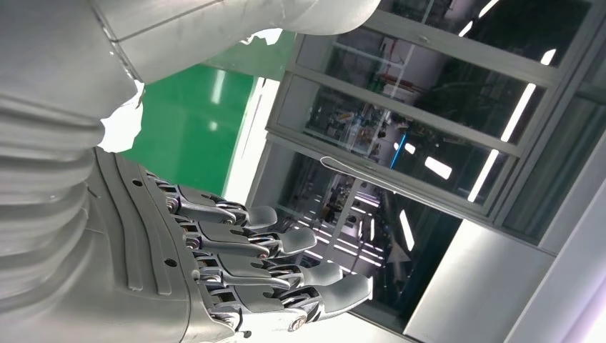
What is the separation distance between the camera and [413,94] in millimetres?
2786

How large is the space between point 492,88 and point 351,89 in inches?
46.20

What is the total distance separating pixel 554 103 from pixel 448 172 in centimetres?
91.7

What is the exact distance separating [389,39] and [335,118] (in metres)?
0.846

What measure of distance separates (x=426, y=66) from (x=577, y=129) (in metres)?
1.238

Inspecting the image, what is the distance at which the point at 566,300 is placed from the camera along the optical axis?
2337mm

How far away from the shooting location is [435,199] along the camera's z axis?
2.652 metres

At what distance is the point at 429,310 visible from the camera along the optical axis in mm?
2785

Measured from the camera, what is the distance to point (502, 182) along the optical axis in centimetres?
254.3

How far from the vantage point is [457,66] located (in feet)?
8.626

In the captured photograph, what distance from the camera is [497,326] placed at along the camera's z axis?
2599mm

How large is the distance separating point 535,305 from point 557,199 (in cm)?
86.3

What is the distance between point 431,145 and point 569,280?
1.449 meters

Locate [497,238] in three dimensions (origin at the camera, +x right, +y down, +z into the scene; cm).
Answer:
(162.1, 52.6, 254.7)

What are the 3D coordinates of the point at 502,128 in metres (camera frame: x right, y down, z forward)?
(1.674, -0.389, 2.575)

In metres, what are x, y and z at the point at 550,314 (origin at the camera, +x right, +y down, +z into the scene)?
(1.932, 1.091, 2.382)

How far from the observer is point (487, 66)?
2538mm

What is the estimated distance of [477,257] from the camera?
261.5 centimetres
